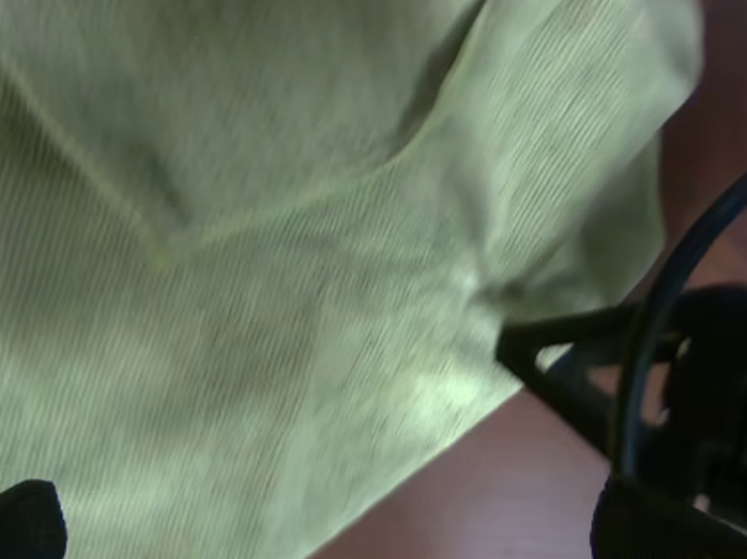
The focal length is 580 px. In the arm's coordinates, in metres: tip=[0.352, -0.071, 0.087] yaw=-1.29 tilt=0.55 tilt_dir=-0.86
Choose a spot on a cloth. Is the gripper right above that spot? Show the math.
Cloth: pixel (188, 208)
Where the gripper would land: (159, 342)
Offset right in the image: about 0.012 m
Offset up in the image: about 0.041 m
Image right, in the arm's axes = (cos(yaw), sin(yaw)) = (cos(-1.29), sin(-1.29)) = (0.277, -0.961)
Image up, in the arm's axes = (-sin(yaw), cos(yaw)) = (0.961, 0.277)
Move = offset right * image right + offset up * image up = 0.012 * (0.277, -0.961) + 0.041 * (0.961, 0.277) = (0.043, 0.000) m
Goal = tip + move = (0.352, -0.071) + (0.043, 0.000) = (0.395, -0.071) m
Distance to move = sqrt(0.043^2 + 0.000^2) = 0.043 m
Lined up (within 0.02 m)? 0.043 >= 0.02, so no
